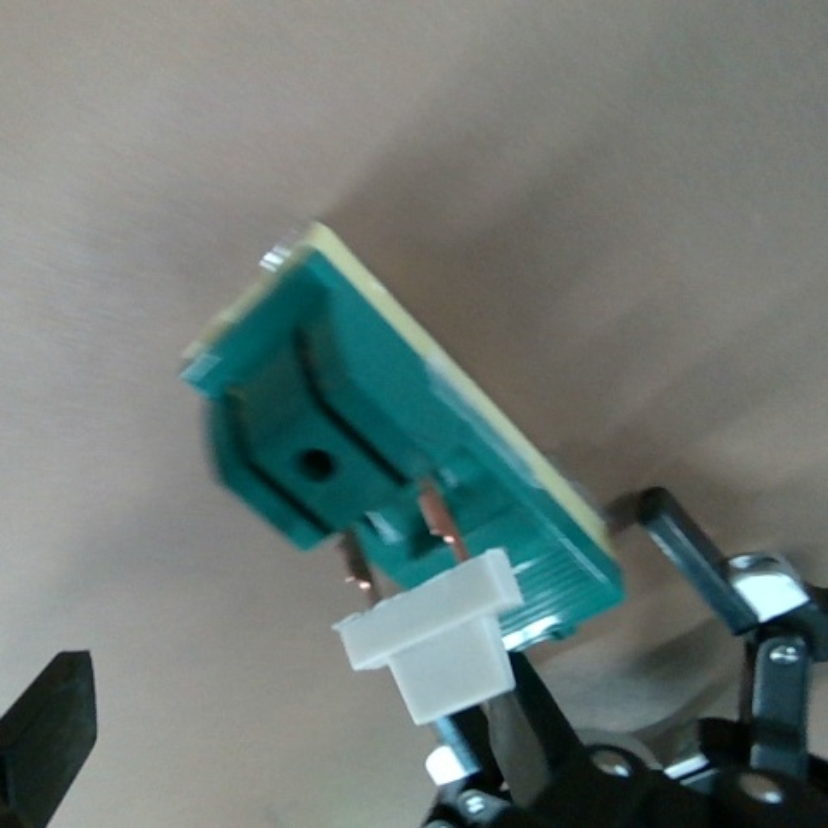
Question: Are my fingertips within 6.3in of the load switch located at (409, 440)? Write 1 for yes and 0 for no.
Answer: 1

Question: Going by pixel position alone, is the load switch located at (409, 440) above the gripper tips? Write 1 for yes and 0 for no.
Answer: 1

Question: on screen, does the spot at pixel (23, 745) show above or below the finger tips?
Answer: below

